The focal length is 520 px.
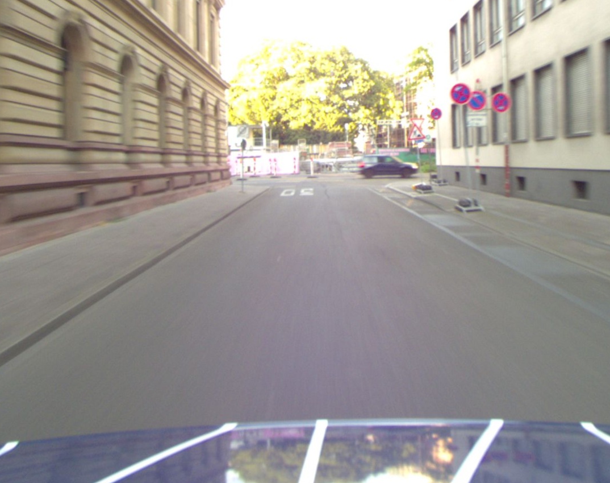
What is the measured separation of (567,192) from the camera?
504 inches

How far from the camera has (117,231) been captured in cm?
1178

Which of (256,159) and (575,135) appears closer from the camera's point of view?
(575,135)

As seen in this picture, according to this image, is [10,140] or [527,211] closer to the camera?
[10,140]

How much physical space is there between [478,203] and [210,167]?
13.0 m

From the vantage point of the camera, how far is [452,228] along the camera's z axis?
12.0 m

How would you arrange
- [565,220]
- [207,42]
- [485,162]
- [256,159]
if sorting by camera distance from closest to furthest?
[565,220]
[485,162]
[207,42]
[256,159]

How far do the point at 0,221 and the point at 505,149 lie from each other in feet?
46.5

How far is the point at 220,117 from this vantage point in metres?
27.6

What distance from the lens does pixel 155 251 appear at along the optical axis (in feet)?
32.0

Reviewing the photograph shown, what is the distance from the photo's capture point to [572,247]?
9.13 m

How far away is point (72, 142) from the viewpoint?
11.7 meters

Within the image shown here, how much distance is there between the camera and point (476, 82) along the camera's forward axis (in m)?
18.8

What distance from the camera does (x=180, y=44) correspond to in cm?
1813

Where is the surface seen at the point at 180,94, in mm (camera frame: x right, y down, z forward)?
(-4694, -5586, 19169)

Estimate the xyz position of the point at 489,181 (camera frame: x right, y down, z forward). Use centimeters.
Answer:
(681, -223, 1856)

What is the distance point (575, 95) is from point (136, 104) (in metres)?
11.9

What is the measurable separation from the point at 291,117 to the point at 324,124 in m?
4.59

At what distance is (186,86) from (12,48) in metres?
11.8

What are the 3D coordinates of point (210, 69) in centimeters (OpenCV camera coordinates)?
(-436, -802, 2328)

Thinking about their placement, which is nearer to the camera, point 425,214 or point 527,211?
point 527,211

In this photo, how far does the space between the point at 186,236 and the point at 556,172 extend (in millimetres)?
9481

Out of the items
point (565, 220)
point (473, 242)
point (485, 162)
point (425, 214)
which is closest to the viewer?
point (473, 242)
